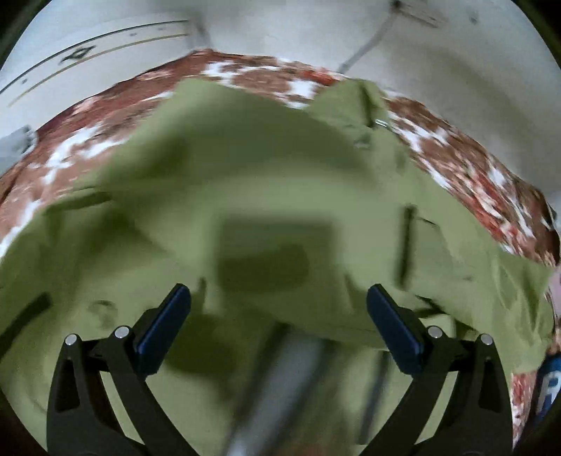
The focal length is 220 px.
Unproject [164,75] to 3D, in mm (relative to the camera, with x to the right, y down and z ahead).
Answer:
(-403, -526, 520)

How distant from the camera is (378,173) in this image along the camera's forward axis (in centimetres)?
28.8

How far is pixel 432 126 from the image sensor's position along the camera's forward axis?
510 mm

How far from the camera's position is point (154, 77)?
1.655 feet

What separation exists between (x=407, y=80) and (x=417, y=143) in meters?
0.29

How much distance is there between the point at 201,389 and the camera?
0.330 ft

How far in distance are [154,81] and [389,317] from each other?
0.79m

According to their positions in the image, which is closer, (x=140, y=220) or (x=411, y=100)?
(x=140, y=220)

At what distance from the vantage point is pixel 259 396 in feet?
0.34

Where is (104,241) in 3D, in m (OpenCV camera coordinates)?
(-0.148, 0.011, 0.135)

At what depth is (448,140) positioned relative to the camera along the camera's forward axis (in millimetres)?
489

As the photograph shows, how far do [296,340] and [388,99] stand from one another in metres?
0.76

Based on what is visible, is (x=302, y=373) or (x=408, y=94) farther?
(x=408, y=94)

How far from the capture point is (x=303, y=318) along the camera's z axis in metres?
0.13

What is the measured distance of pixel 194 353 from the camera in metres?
0.11

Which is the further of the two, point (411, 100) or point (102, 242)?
point (411, 100)

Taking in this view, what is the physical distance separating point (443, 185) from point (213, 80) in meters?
0.70
